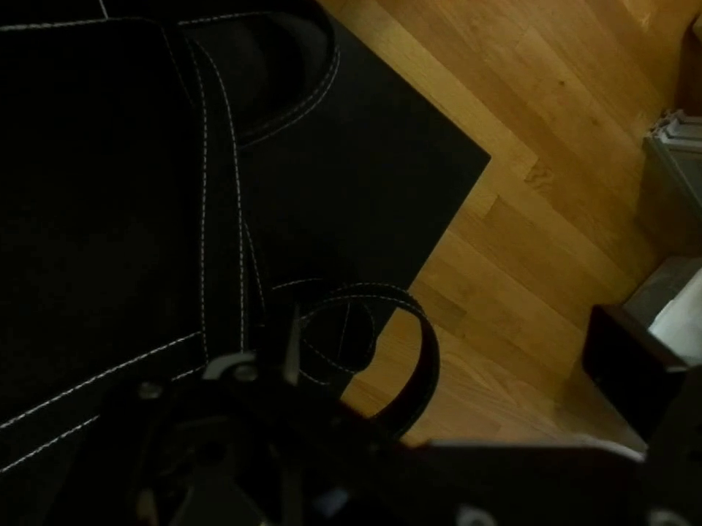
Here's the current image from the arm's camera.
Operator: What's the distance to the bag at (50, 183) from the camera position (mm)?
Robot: Approx. 330 millimetres
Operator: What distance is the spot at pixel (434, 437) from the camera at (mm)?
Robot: Approx. 1113 millimetres
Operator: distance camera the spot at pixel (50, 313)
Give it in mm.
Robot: Approx. 343 millimetres
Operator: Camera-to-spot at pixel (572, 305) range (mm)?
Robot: Approx. 1211 millimetres
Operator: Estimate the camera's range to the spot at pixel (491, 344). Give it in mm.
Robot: Approx. 1138 millimetres
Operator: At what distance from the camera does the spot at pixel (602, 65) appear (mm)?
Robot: Approx. 1089 millimetres
